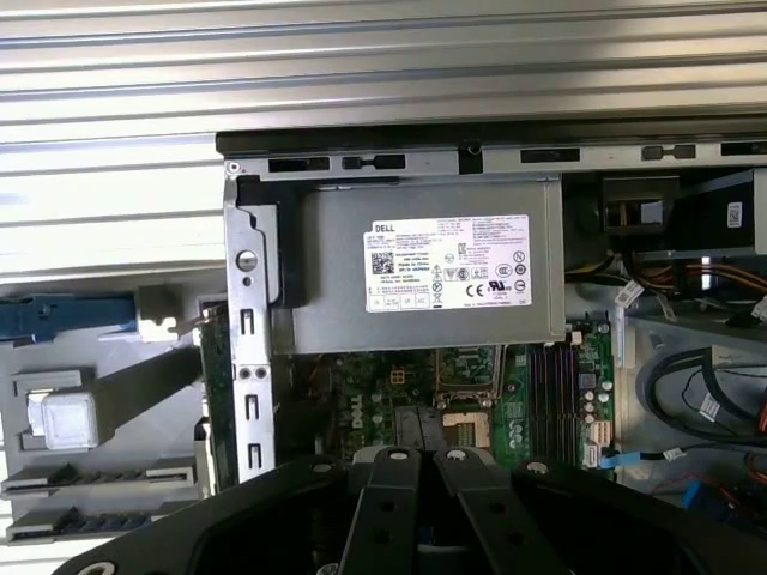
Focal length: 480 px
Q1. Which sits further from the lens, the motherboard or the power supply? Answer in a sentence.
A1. I'd go with the motherboard.

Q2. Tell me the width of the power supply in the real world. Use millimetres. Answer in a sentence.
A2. It's about 78 millimetres across.

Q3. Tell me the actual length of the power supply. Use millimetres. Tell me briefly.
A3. Somewhere around 121 millimetres.

